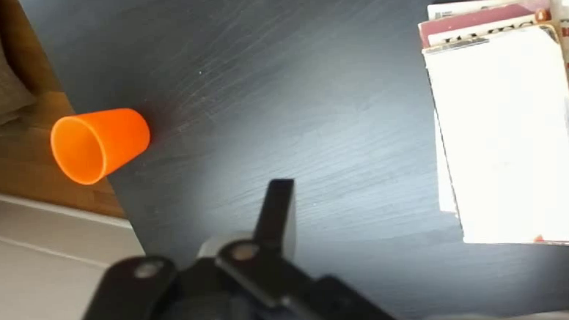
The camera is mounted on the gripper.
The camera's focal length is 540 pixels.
- Tell me the distance from the viewpoint to the orange cup at x=118, y=139. (Unit: inches) No need to be exact.
- 24 inches
- How far is the spot at x=423, y=302 from me, looking through this camera, in inches? No need to be exact.
- 22 inches
- Can you estimate how far the orange cup at x=118, y=139 is from the spot at x=540, y=10, in inches? No need to be exact.
- 18 inches
